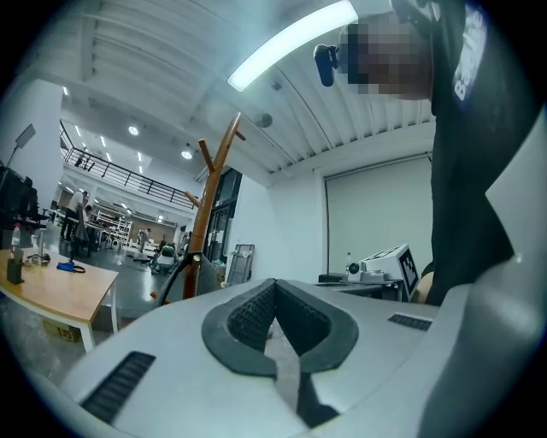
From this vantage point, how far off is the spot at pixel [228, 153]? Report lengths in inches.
79.7
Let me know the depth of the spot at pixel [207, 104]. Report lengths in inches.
50.0
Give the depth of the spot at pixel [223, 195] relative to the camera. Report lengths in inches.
186.5
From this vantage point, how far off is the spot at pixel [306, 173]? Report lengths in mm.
2310
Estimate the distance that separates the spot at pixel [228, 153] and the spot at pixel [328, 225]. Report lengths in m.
2.061
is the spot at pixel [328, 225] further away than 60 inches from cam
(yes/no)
Yes
